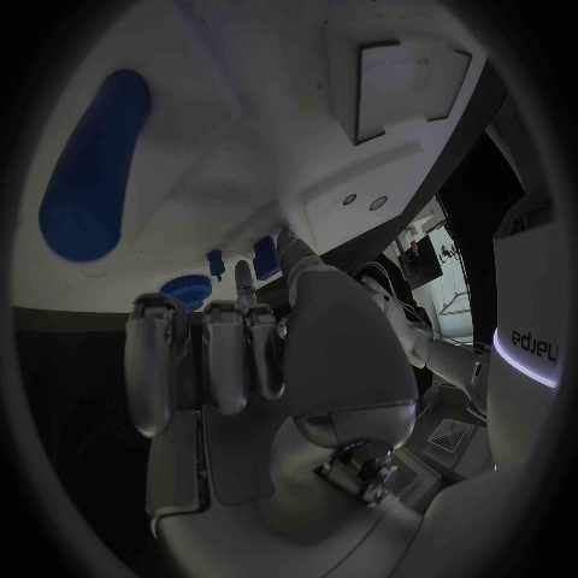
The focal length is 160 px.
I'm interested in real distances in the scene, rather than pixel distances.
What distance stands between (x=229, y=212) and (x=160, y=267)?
7.7cm

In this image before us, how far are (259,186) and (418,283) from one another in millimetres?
1641

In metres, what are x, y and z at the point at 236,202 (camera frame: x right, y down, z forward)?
(-0.032, -0.045, 0.097)

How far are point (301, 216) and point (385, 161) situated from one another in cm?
8.3

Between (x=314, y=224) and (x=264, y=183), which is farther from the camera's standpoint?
(x=314, y=224)

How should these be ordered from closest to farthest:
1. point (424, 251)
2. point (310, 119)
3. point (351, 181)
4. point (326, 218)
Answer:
point (310, 119) < point (351, 181) < point (326, 218) < point (424, 251)

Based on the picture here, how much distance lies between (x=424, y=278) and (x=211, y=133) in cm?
170.7

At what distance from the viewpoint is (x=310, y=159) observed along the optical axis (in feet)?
0.282

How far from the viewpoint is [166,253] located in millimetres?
106

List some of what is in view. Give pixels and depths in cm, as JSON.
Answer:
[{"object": "white plate", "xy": [253, 158], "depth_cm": 7.3}]

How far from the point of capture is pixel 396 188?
14.3 centimetres

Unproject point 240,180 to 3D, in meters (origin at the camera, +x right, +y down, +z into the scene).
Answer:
(-0.026, -0.050, 0.083)

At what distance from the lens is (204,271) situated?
0.159m

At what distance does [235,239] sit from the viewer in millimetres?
125

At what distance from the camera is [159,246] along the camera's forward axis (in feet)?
0.309

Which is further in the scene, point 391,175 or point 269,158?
point 391,175

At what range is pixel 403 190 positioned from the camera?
15.3cm

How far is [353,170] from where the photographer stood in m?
0.103
